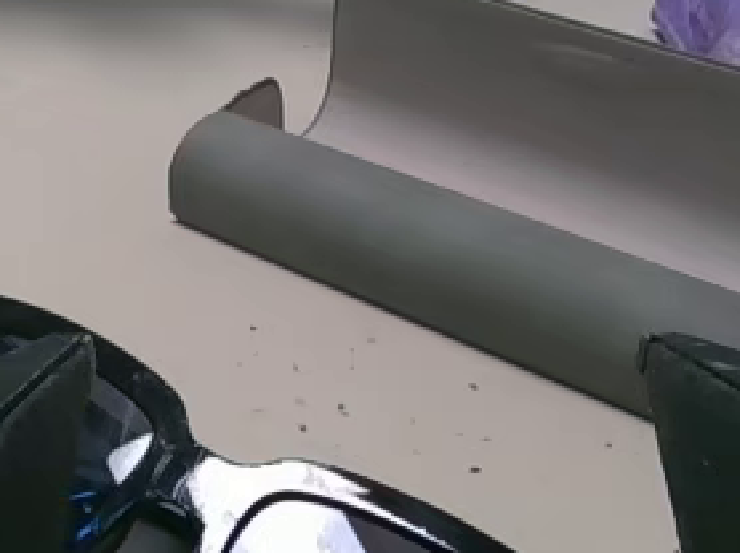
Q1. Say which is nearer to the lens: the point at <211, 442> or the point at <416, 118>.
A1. point at <211, 442>

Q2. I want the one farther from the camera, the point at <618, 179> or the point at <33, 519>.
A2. point at <618, 179>

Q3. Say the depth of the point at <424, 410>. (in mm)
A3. 225

